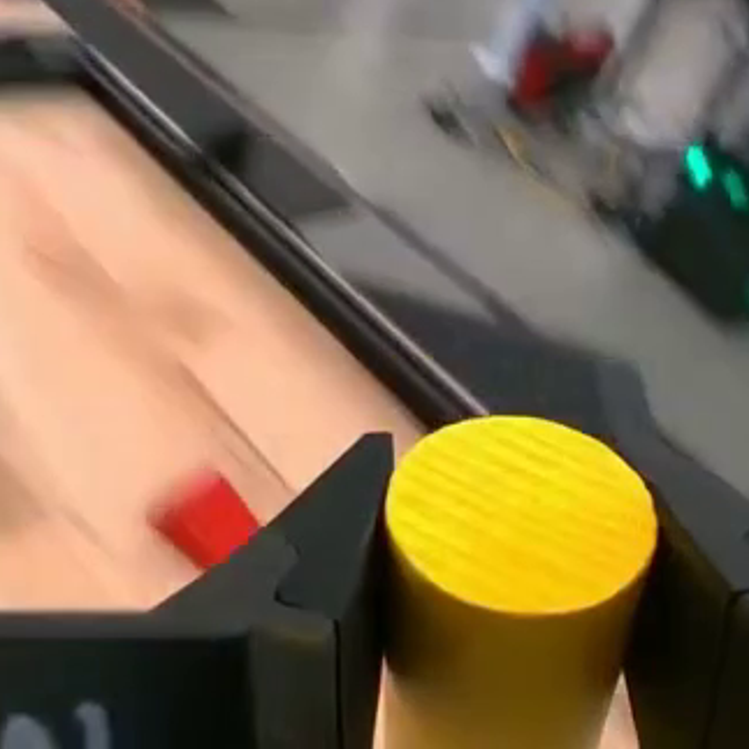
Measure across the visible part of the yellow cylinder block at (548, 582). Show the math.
True span ≈ 2.5 cm
Edges: (390, 582), (643, 582)
Apparent span = 643 - 390 = 253 px
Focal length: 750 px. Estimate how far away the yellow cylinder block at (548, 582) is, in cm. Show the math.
Distance = focal length × true span / apparent span = 750 × 2.5 / 253 = 7.4 cm
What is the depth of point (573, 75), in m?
3.60
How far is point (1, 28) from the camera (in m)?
0.63
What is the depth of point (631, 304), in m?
2.53
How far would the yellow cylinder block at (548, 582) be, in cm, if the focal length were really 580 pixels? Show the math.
Distance = focal length × true span / apparent span = 580 × 2.5 / 253 = 5.7 cm
